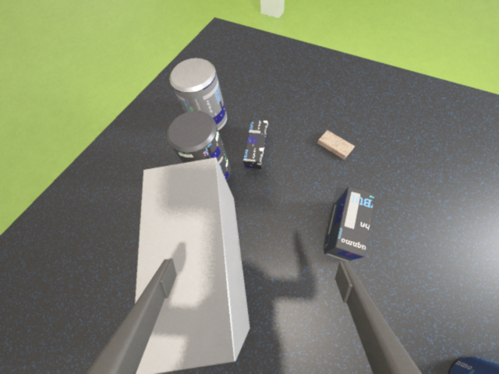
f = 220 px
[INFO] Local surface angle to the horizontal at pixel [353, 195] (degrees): 0
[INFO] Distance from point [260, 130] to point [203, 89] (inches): 4.6
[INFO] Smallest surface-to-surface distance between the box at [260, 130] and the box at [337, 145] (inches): 3.7
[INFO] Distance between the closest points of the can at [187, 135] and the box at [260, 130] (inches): 1.0
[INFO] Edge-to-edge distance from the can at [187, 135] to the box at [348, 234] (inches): 7.1
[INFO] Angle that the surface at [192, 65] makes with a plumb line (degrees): 90
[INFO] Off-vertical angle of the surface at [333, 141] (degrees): 90
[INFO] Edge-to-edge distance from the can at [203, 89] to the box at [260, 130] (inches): 2.2
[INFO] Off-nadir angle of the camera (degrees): 24
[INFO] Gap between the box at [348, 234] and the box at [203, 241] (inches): 4.8
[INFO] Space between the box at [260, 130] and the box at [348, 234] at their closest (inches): 5.3
